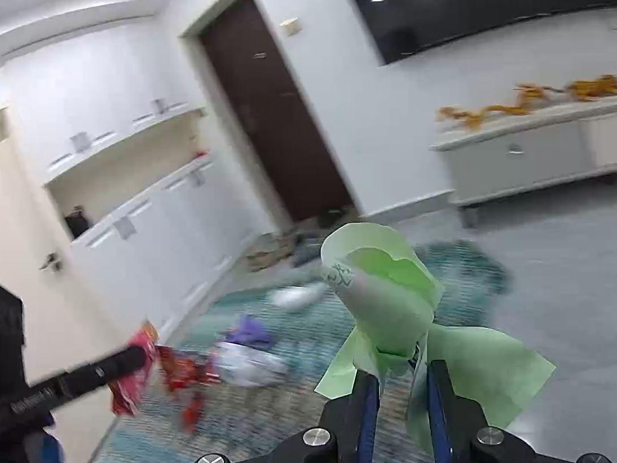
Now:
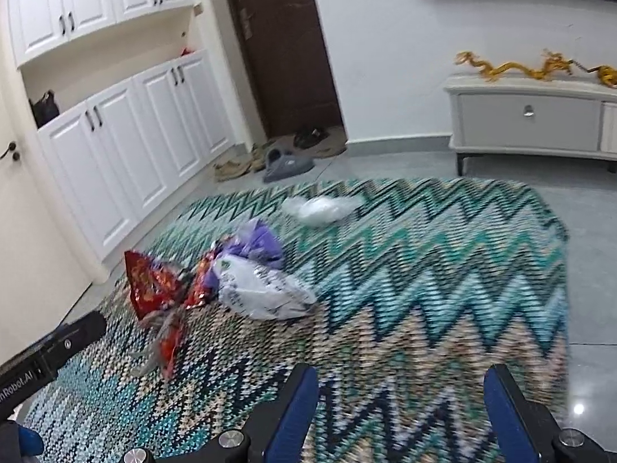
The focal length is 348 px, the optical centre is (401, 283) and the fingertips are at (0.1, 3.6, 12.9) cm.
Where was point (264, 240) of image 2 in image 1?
[250, 328]
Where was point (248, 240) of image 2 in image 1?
[237, 329]
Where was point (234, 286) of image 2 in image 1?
[226, 365]
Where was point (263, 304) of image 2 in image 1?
[247, 376]
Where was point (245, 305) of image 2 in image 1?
[235, 378]
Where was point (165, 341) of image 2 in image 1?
[189, 410]
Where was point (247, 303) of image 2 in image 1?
[236, 377]
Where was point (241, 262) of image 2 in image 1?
[234, 347]
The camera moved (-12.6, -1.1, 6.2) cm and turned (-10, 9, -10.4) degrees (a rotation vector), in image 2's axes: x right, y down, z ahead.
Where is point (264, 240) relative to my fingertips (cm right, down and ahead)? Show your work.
In image 1: (250, 328)
Lens distortion: too large to triangulate
Depth ≈ 33.0 cm
Right of the camera ≈ -13.8 cm
Down from the camera ≈ -4.3 cm
Offset = (right, down, depth) − fingertips = (-13.8, -4.3, 33.0) − (0.1, 3.6, 12.9) = (-13.9, -7.9, 20.1) cm
Would the fingertips close on that exact spot? no
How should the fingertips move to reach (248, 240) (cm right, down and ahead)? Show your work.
In image 1: (237, 329)
Lens distortion: too large to triangulate
Depth ≈ 32.9 cm
Right of the camera ≈ -15.6 cm
Down from the camera ≈ -4.4 cm
Offset = (right, down, depth) − fingertips = (-15.6, -4.4, 32.9) − (0.1, 3.6, 12.9) = (-15.7, -8.0, 20.0) cm
Would the fingertips close on that exact spot? no
